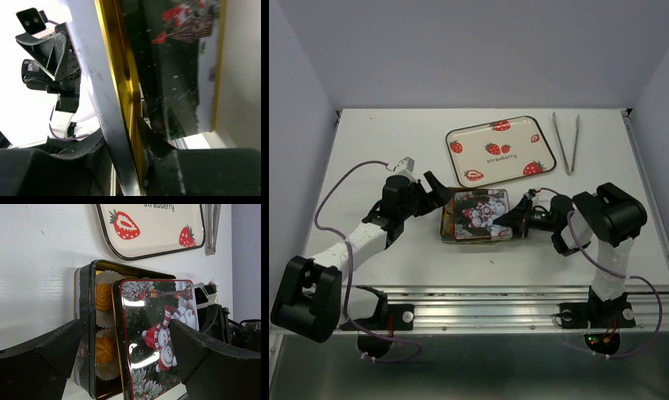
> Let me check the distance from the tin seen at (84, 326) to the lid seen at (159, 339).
0.10 meters
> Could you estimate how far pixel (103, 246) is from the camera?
0.25 meters
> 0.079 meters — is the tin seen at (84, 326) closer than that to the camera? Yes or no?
No
